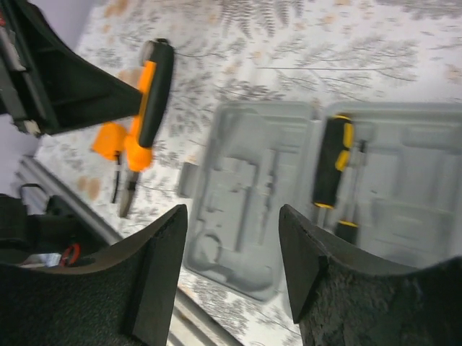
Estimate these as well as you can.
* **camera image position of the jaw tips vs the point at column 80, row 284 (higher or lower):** higher
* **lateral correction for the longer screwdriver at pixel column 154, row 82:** left
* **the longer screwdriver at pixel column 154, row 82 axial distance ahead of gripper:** 10.9 centimeters
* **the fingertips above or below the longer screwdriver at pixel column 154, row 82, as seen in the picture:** below
